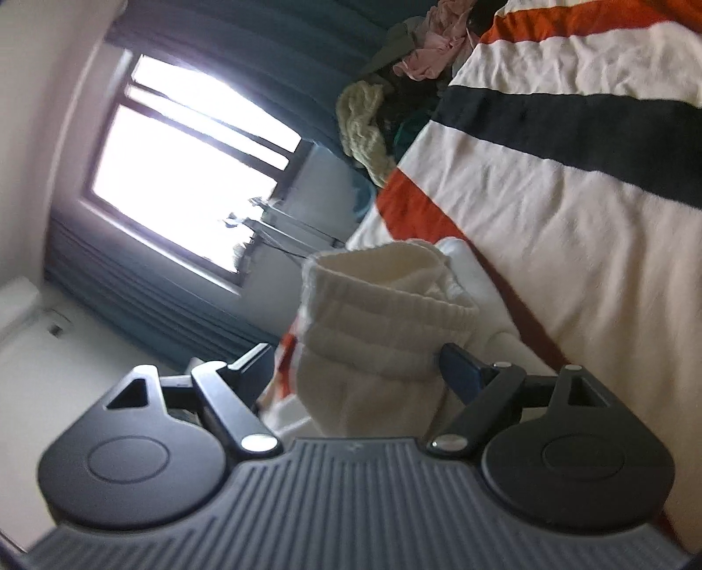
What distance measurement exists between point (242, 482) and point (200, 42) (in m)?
1.976

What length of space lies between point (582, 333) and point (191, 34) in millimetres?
2029

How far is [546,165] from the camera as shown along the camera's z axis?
0.263 metres

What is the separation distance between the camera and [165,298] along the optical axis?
1.818m

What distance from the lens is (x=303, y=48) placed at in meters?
1.379

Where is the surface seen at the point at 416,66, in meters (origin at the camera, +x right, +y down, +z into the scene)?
(0.232, -0.812, 1.099)

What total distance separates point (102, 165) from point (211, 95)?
967mm

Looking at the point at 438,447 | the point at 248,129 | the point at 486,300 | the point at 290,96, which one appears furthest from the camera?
the point at 248,129

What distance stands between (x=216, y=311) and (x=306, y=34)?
167.3 cm

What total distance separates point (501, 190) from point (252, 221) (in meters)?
1.332

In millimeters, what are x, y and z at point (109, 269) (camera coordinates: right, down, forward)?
(-1652, -18, 1728)

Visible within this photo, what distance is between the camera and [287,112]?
58.43 inches

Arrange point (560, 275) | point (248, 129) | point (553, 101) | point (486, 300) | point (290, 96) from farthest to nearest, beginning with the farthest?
point (248, 129) > point (290, 96) > point (553, 101) > point (486, 300) > point (560, 275)

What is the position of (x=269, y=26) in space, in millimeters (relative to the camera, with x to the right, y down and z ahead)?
(-462, -1290, 1313)

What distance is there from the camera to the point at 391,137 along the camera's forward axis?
122.4cm

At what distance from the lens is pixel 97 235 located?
5.567 ft

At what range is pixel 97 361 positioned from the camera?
63.89 inches

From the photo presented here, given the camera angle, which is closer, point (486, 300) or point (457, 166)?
point (486, 300)

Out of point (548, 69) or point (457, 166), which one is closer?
point (548, 69)

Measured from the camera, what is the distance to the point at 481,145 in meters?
0.405

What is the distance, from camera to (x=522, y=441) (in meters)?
0.052

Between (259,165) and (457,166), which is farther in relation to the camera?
(259,165)

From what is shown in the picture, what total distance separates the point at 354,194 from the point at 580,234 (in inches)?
62.24
